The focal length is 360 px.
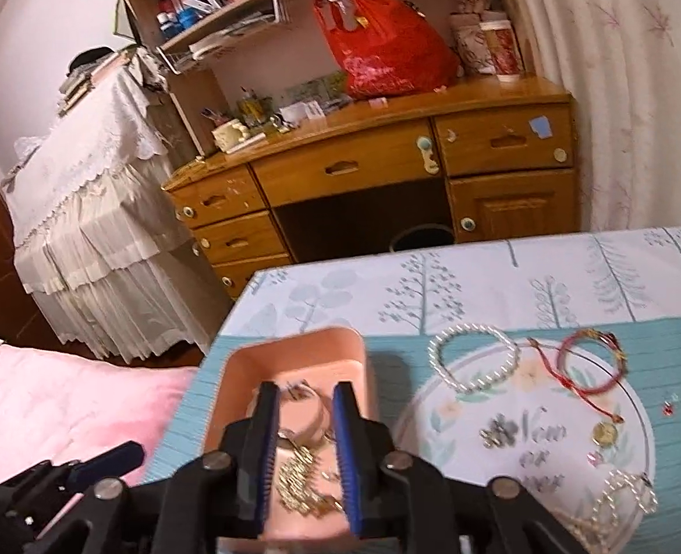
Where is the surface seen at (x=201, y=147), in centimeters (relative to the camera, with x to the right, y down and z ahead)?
(-50.2, -48.6, 118.4)

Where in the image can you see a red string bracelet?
(588,367)

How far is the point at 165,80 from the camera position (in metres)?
1.00

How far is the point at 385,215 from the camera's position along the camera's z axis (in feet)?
4.17

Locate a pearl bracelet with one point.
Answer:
(471,363)

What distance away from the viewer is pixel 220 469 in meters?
0.07

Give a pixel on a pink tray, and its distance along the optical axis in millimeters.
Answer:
(305, 340), 305 millimeters

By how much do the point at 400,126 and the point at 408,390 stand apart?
665mm

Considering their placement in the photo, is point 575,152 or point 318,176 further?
point 318,176

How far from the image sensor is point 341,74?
46.86 inches

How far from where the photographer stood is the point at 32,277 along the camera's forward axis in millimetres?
1505

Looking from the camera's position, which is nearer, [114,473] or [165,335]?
[114,473]

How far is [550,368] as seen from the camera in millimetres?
241

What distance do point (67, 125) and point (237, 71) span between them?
0.79 metres

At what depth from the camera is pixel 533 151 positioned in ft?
2.32

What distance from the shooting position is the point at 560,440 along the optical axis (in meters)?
0.20

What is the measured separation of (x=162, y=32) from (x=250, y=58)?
374mm

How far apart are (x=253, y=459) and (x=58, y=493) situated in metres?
0.15

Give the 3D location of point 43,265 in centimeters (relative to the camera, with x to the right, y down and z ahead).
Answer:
(-154.1, -8.7, 138.5)

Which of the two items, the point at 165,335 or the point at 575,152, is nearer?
the point at 575,152
